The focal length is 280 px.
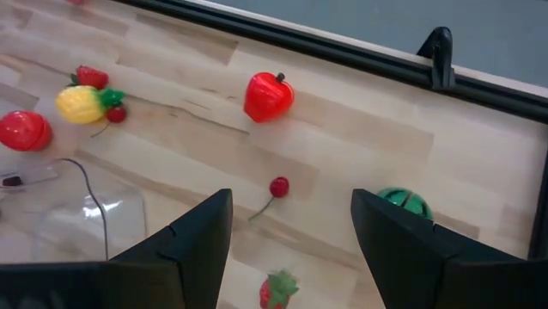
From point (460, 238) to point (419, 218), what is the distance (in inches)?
0.51

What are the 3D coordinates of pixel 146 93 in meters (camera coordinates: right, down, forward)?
(-0.177, -0.085, 0.385)

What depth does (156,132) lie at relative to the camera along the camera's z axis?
36.9cm

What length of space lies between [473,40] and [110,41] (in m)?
1.387

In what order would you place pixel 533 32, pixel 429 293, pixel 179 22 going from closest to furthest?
1. pixel 429 293
2. pixel 179 22
3. pixel 533 32

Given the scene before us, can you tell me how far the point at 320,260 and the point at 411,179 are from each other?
0.138 meters

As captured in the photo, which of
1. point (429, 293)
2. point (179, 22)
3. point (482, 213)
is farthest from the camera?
point (179, 22)

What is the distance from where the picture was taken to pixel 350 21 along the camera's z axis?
127.9 cm

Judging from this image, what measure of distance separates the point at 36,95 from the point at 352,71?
453 mm

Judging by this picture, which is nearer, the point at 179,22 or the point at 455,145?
the point at 455,145

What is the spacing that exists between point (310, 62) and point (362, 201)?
308 mm

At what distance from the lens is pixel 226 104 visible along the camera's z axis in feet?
1.207

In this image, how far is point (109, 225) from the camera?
34.4 centimetres

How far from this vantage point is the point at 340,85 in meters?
0.357

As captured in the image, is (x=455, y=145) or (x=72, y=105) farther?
(x=72, y=105)

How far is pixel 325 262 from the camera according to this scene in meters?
0.307

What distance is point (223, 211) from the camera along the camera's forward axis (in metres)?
0.088

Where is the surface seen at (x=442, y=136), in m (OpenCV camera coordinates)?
(0.199, -0.021, 0.327)

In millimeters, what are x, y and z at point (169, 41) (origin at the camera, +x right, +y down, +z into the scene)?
(-151, -163, 402)

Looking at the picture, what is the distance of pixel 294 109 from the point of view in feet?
1.167

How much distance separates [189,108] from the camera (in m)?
0.372

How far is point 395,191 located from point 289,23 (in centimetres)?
25.8

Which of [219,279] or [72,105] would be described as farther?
[72,105]
